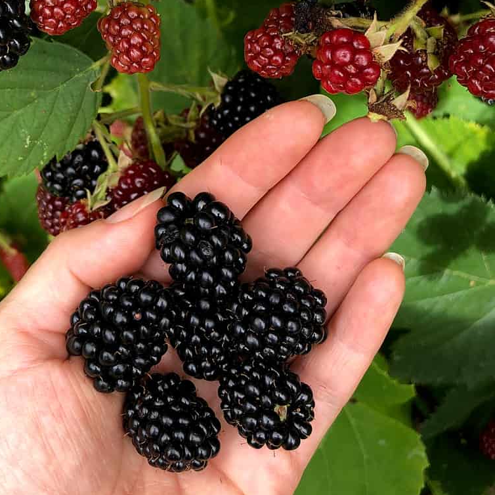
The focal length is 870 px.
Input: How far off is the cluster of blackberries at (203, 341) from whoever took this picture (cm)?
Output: That's 18.4 cm.
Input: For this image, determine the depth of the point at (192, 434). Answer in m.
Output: About 0.183 m.
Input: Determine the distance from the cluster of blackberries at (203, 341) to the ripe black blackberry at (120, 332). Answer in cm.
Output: About 1.8 cm.
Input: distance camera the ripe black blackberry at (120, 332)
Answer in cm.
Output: Roughly 18.3 cm from the viewpoint.
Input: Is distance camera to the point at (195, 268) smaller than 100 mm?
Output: No
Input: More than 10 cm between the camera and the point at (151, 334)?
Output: Yes
